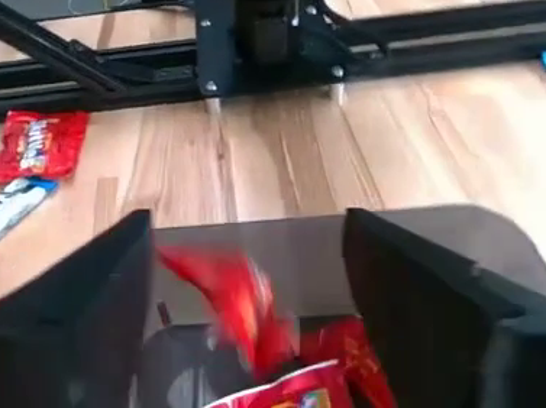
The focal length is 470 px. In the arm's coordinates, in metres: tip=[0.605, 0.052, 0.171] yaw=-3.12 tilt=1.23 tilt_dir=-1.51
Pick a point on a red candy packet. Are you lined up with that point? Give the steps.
Red candy packet: pixel (42, 138)
Going straight down, the gripper lands: below the image
Error right in the image ≈ -0.167 m
Error up in the image ≈ 0.231 m
Image right, in the arm's axes = (cos(yaw), sin(yaw)) = (cos(-3.12), sin(-3.12)) = (-1.000, -0.022)
Image up, in the arm's axes = (-sin(yaw), cos(yaw)) = (0.022, -1.000)
Move = error right × image right + error up × image up = -0.167 × (-1.000, -0.022) + 0.231 × (0.022, -1.000) = (0.172, -0.227) m
New position = tip + move = (0.605, 0.052) + (0.172, -0.227) = (0.777, -0.175) m
Length of the move = √(0.172² + (-0.227)²) = 0.285 m
Lined up (within 0.02 m)? 0.285 ≥ 0.02, so no
